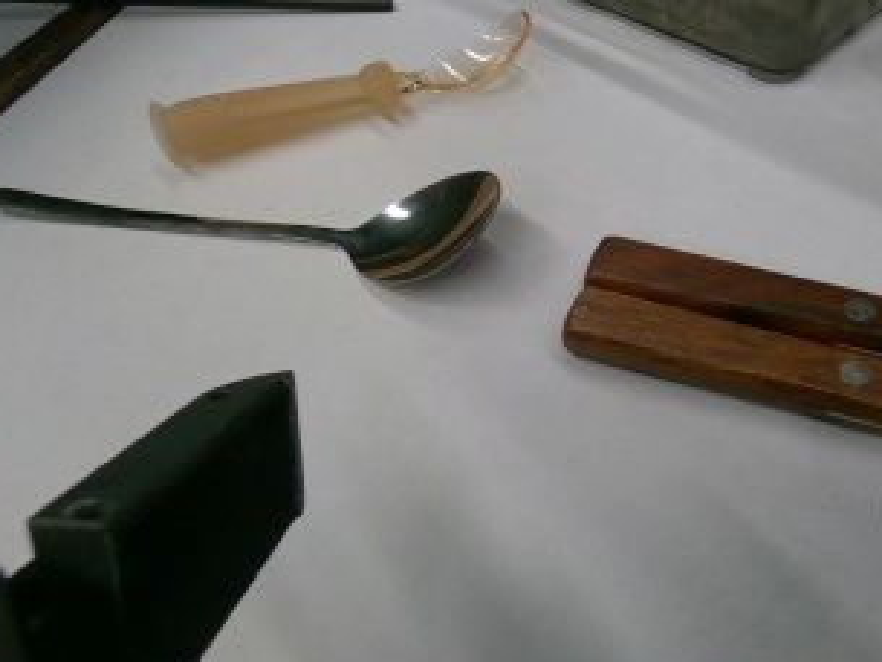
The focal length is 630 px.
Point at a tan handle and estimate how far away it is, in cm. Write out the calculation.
Position in the image: (215, 125)
Edge pixels: (157, 138), (396, 92)
Span in pixels = √((396 - 157)² + (138 - 92)²) = 243 px
Actual span ≈ 7.7 cm
Distance from the camera = focal length × actual span / span in pixels = 630 × 7.7 / 243 = 20.0 cm
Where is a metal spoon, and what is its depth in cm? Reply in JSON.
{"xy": [406, 244], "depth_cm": 16.0}
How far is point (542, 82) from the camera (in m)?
0.21
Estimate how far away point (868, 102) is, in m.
0.19
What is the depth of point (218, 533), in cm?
6.6
